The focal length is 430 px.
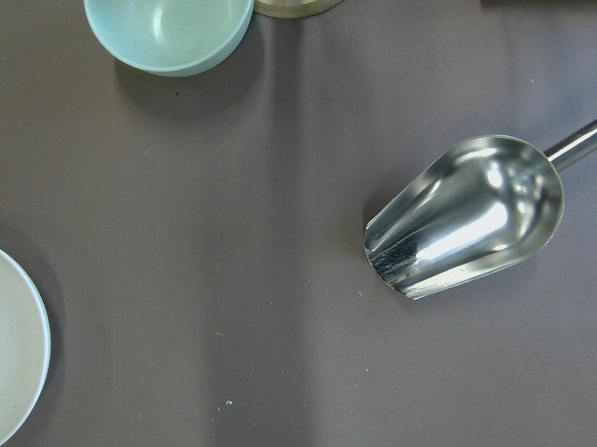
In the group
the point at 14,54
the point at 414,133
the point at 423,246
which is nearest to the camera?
the point at 423,246

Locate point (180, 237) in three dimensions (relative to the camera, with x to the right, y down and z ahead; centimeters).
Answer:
(-10.3, 1.3, 37.3)

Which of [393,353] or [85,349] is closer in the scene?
[393,353]

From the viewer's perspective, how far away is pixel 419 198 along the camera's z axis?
329 millimetres

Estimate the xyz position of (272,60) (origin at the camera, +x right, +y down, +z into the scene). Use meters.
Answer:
(-0.023, -0.139, 0.372)

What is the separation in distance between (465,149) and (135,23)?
29.0 centimetres

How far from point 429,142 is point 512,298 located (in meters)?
0.14

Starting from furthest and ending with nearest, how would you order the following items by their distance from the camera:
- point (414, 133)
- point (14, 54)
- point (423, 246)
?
1. point (14, 54)
2. point (414, 133)
3. point (423, 246)

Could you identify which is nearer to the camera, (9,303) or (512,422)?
(512,422)

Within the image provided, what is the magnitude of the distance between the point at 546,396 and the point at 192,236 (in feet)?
1.03

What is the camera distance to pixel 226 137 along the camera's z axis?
0.37 meters

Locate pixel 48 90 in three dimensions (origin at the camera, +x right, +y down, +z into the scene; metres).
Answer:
(-0.228, -0.120, 0.391)

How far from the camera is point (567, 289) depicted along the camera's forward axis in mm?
341

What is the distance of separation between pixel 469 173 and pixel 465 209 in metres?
0.03

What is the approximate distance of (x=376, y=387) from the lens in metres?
0.35

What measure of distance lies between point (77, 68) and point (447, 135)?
33.1 centimetres

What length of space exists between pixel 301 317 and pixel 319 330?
18mm

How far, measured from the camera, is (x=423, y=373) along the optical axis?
349 mm

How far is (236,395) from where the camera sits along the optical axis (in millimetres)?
362

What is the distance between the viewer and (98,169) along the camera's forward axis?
38.3 centimetres

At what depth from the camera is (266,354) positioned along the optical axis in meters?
0.36

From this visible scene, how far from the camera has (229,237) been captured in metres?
0.37

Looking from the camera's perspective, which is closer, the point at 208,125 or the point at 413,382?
the point at 413,382
